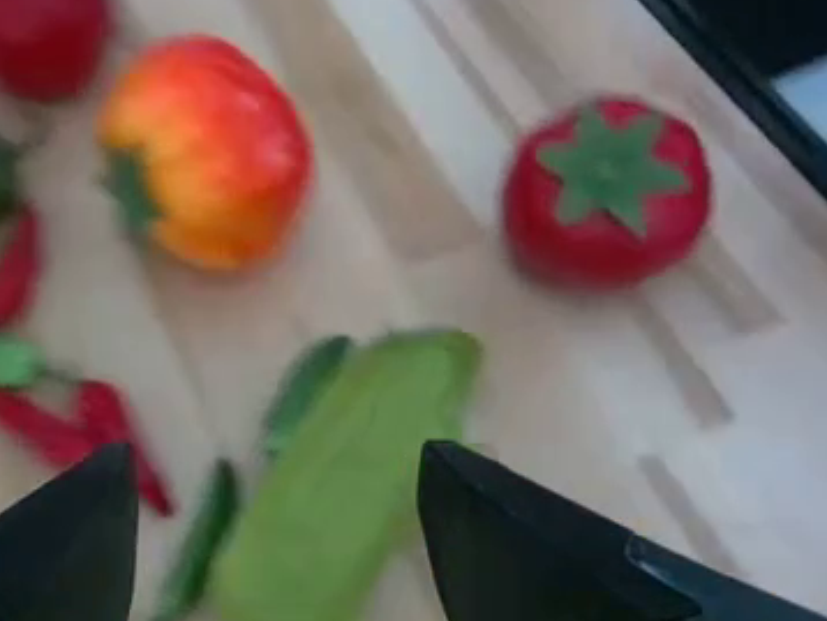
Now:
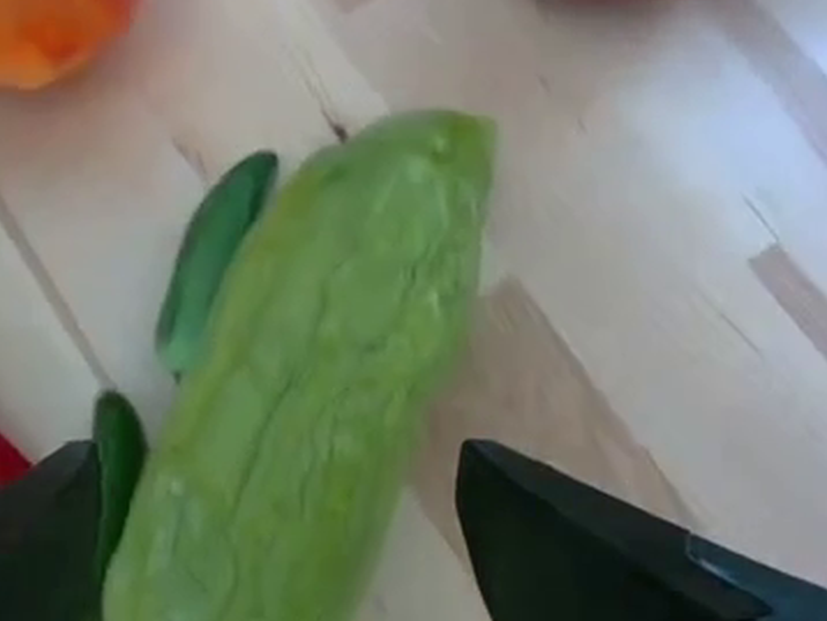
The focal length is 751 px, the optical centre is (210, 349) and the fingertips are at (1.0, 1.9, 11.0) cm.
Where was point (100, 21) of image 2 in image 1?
[267, 242]
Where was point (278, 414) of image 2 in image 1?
[326, 488]
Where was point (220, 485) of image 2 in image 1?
[289, 522]
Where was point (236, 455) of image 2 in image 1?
[300, 508]
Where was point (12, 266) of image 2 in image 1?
[175, 371]
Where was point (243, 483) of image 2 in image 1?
[302, 524]
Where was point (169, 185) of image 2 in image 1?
[282, 343]
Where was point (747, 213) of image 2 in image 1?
[639, 433]
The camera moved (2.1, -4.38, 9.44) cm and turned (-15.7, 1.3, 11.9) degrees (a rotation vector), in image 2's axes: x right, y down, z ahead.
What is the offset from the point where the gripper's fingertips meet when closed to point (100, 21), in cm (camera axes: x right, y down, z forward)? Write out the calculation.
Match in image 1: (267, 242)
Lens distortion: small
With the camera's turn undone = (267, 242) rotated by (15.7, -1.3, -11.9) degrees = (206, 11)
Shift in x = 206 - 100 = 106 px
Pixels from centre = 206 - 210 = -4 px
Depth = (focal length * move right - pixels from centre * move ahead) / shift = (751 * 2.1 - (-4) * 9.44) / 106 = (1577.1 - (-37.76)) / 106 = 1614.86 / 106 = 15.2 cm
Right of the camera = (x - centre x) * depth / focal length = (100 - 210) * 15.2 / 751 = -2.2 cm
Down from the camera = (y - centre y) * depth / focal length = (21 - 349) * 15.2 / 751 = -6.6 cm
Offset = (right, down, depth) - fingertips = (-2.2, -6.6, 15.2) - (1.0, 1.9, 11.0) = (-3.2, -8.5, 4.2) cm
If I closed now, would that point be between the fingertips? no
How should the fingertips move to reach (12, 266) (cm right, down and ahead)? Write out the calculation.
Match in image 1: (175, 371)
Lens distortion: small
With the camera's turn undone = (175, 371) rotated by (15.7, -1.3, -11.9) degrees = (140, 172)
Shift in x = 140 - 12 = 128 px
Pixels from centre = 140 - 210 = -70 px
Depth = (focal length * move right - pixels from centre * move ahead) / shift = (751 * 2.1 - (-70) * 9.44) / 128 = (1577.1 - (-660.8)) / 128 = 2237.9 / 128 = 17.5 cm
Right of the camera = (x - centre x) * depth / focal length = (12 - 210) * 17.5 / 751 = -4.6 cm
Down from the camera = (y - centre y) * depth / focal length = (266 - 349) * 17.5 / 751 = -1.9 cm
Offset = (right, down, depth) - fingertips = (-4.6, -1.9, 17.5) - (1.0, 1.9, 11.0) = (-5.6, -3.8, 6.5) cm
If I closed now, would that point be between the fingertips? no
